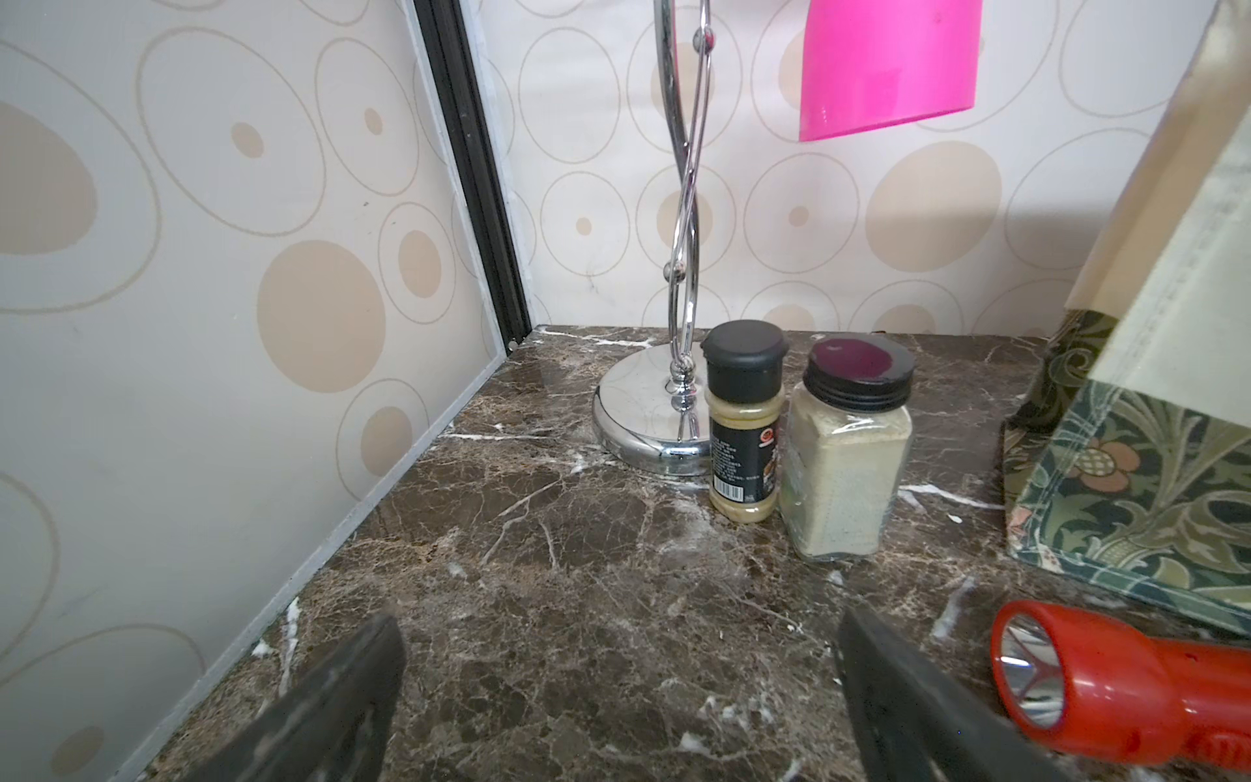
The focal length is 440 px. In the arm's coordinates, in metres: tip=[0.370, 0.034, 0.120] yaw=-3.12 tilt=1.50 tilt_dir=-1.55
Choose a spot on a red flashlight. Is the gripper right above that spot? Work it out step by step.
Red flashlight: pixel (1109, 693)
Spot straight below the gripper: below the image
Gap right in the image ≈ 0.155 m
Gap up in the image ≈ 0.018 m
Image right, in the arm's axes = (cos(yaw), sin(yaw)) = (cos(-3.12), sin(-3.12)) = (-1.000, -0.022)
Image up, in the arm's axes = (-sin(yaw), cos(yaw)) = (0.022, -1.000)
Move = gap right × image right + gap up × image up = 0.155 × (-1.000, -0.022) + 0.018 × (0.022, -1.000) = (-0.155, -0.021) m
New position = tip + move = (0.370, 0.034) + (-0.155, -0.021) = (0.215, 0.013) m
Distance to move = √((-0.155)² + (-0.021)²) = 0.156 m
Lined up (within 0.02 m)? 0.156 ≥ 0.02, so no
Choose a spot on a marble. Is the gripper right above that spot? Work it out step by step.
Marble: pixel (619, 628)
Spot straight below the gripper: below the image
Gap right in the image ≈ -0.009 m
Gap up in the image ≈ 0.072 m
Image right, in the arm's axes = (cos(yaw), sin(yaw)) = (cos(-3.12), sin(-3.12)) = (-1.000, -0.022)
Image up, in the arm's axes = (-sin(yaw), cos(yaw)) = (0.022, -1.000)
Move = gap right × image right + gap up × image up = -0.009 × (-1.000, -0.022) + 0.072 × (0.022, -1.000) = (0.011, -0.072) m
New position = tip + move = (0.370, 0.034) + (0.011, -0.072) = (0.381, -0.038) m
Distance to move = √(0.011² + (-0.072)²) = 0.073 m
Lined up (within 0.02 m)? 0.073 ≥ 0.02, so no
